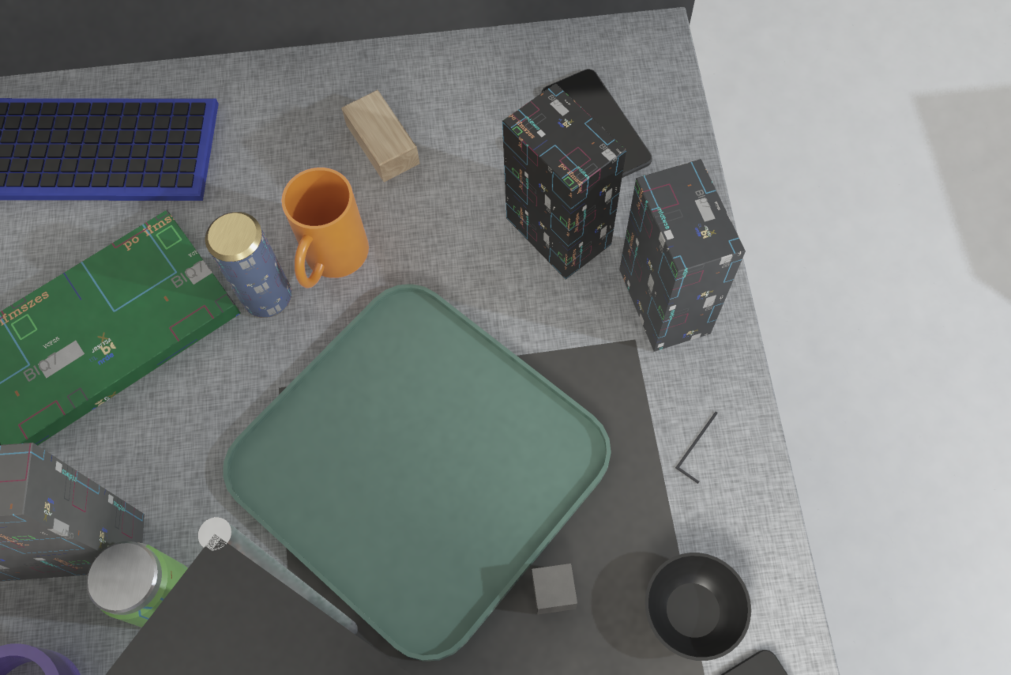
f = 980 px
1. Is the jar seen at (x=132, y=580) in excess of 100 cm from the lens? Return a boolean.
False
2. Depth to the bowl seen at (x=697, y=606), please.
89.6 cm.
3. Could you estimate how far the keyboard seen at (x=105, y=148) is from the camera?
109.4 cm.
4. Work out how far the can seen at (x=249, y=263) is from the camera's viewpoint.
91.9 cm.
